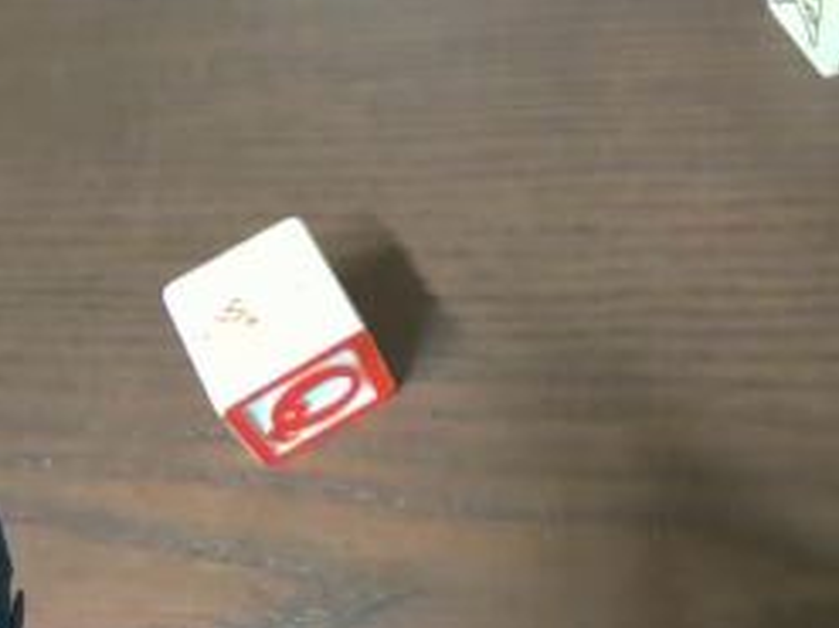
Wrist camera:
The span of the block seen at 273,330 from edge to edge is 0.031 meters.
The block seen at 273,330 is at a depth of 0.205 meters.
